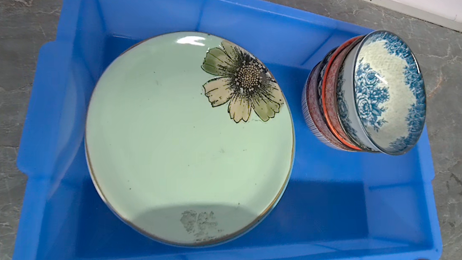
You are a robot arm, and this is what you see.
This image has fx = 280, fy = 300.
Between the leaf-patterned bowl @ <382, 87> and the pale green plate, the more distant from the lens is the leaf-patterned bowl.
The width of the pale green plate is 0.20 m.
